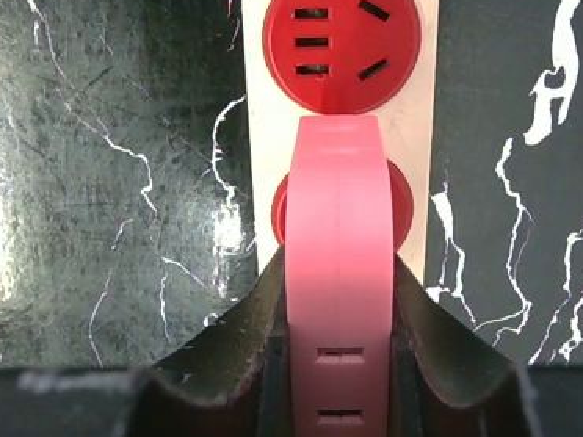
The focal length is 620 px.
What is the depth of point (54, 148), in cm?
17.1
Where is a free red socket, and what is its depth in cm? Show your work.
Position in the image: (342, 24)
Edge pixels: (264, 35), (420, 35)
Apparent size = 420 - 264 = 156 px
True size ≈ 3.7 cm
Depth = focal length * true size / apparent size = 620 * 3.7 / 156 = 14.7 cm
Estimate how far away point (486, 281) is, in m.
0.209
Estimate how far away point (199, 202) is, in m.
0.184
